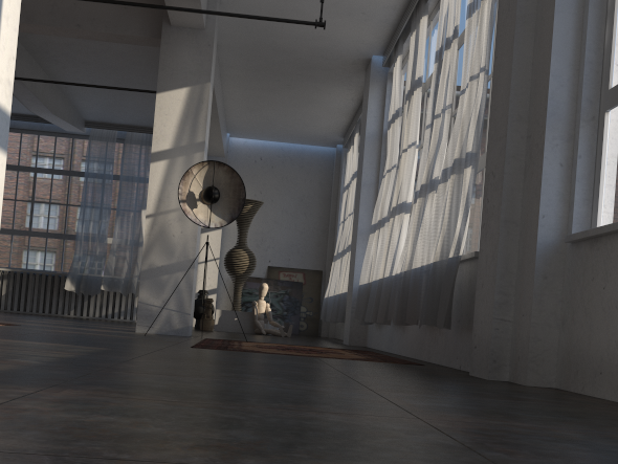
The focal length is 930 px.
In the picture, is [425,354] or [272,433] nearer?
[272,433]

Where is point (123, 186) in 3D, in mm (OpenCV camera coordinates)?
(-3768, -899, 19143)

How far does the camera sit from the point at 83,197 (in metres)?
19.2

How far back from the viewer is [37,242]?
19.2 meters

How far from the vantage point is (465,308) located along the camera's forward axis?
6.86 meters

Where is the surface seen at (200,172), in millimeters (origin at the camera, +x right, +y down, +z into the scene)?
(-1162, -634, 10109)

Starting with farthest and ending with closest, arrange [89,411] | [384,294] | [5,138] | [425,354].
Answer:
[384,294] → [425,354] → [5,138] → [89,411]

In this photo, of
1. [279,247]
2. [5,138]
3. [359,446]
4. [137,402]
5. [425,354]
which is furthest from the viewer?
[279,247]

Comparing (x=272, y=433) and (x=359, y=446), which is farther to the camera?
(x=272, y=433)

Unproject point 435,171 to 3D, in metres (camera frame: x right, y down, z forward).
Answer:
(1.11, -0.53, 8.20)

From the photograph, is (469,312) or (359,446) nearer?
(359,446)

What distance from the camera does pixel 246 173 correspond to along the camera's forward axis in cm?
1961

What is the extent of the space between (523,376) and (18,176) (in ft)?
52.0

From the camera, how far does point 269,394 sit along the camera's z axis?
3.17 meters

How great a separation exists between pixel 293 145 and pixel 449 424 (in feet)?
56.8

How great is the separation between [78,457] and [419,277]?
6558 millimetres

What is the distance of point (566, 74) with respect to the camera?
17.6 feet

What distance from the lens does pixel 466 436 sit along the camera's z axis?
7.60 ft

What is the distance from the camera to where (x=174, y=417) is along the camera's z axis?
7.37ft

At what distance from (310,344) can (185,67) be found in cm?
362

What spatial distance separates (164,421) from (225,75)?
12846mm

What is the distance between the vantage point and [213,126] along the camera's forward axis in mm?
16038

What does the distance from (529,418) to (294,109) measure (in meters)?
13.8
